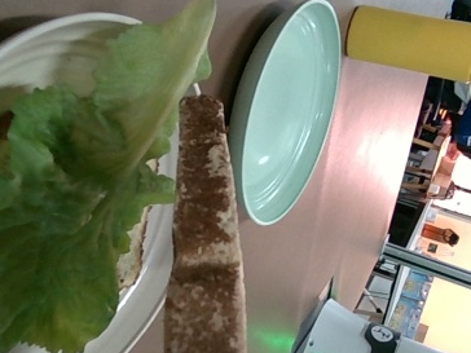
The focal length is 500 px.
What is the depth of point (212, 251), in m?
0.137
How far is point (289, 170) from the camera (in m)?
0.518
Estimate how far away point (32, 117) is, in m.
0.191
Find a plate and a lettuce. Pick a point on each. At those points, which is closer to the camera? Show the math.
Plate: at (286, 95), depth ≈ 47.0 cm
Lettuce: at (21, 260), depth ≈ 20.4 cm
Depths: 20.4 < 47.0
Answer: lettuce
